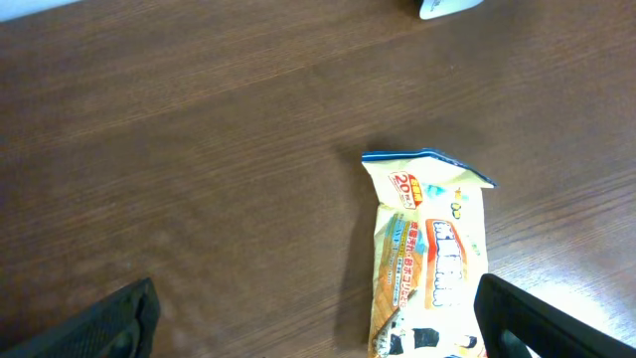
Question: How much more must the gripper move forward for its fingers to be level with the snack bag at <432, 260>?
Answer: 16.1cm

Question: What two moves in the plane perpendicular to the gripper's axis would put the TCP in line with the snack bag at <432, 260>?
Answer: right 10.4cm, down 12.3cm

